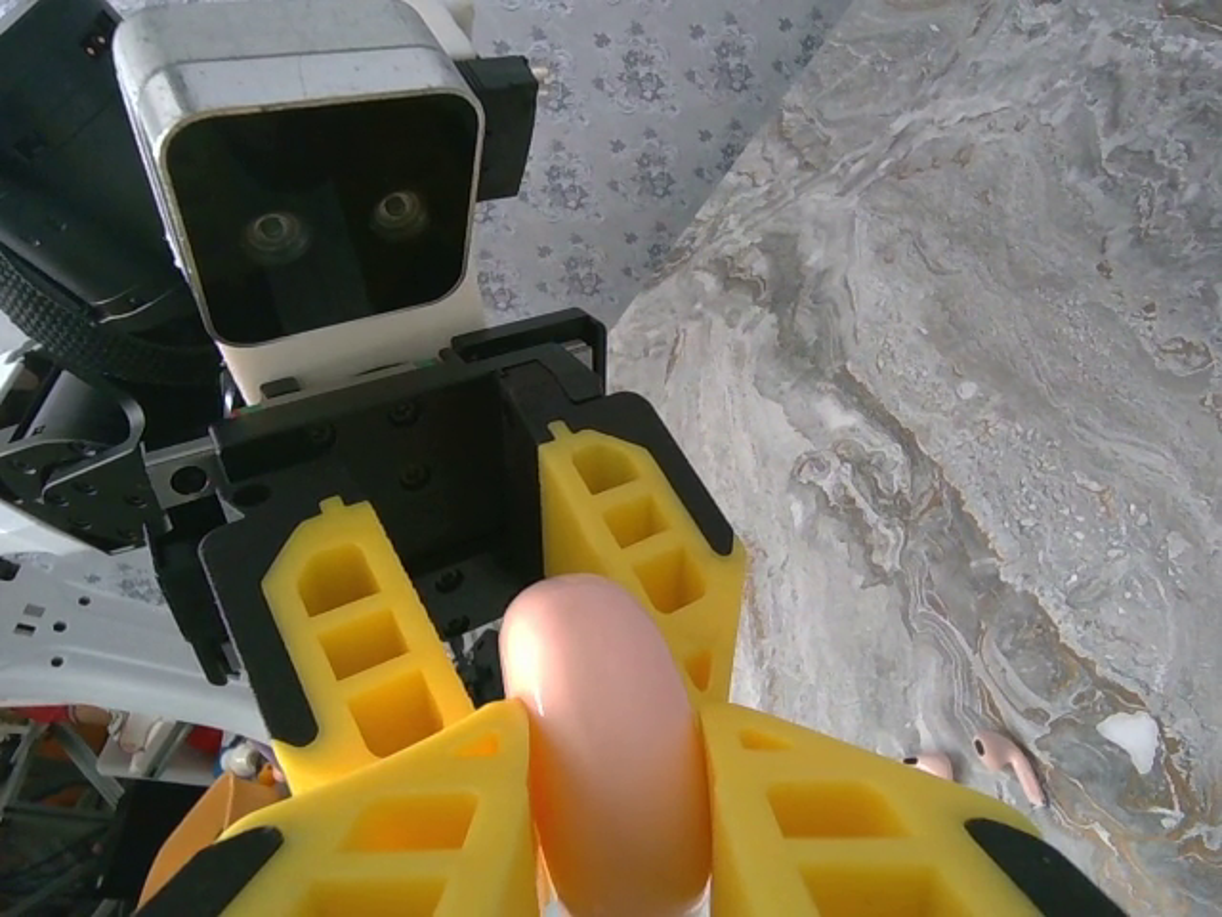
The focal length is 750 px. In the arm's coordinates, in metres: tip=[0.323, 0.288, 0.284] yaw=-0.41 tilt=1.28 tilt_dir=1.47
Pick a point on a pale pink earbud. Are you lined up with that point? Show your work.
Pale pink earbud: at (999, 753)
Where the gripper would land if lowered straight down: (622, 741)
Error right in the picture ≈ -0.046 m (measured parallel to the ground, though from here the point appears right of the landing spot)
Error up in the picture ≈ 0.067 m
Picture right, in the arm's axes = (cos(yaw), sin(yaw)) = (cos(-0.41), sin(-0.41)) = (0.917, -0.399)
Picture up, in the arm's axes = (-sin(yaw), cos(yaw)) = (0.399, 0.917)
Move = error right · picture right + error up · picture up = -0.046 · (0.917, -0.399) + 0.067 · (0.399, 0.917) = (-0.015, 0.080) m
Target = tip + move = (0.323, 0.288) + (-0.015, 0.080) = (0.308, 0.368) m
Distance to move = √((-0.015)² + 0.080²) = 0.081 m
Lined up (within 0.02 m)? 0.081 ≥ 0.02, so no
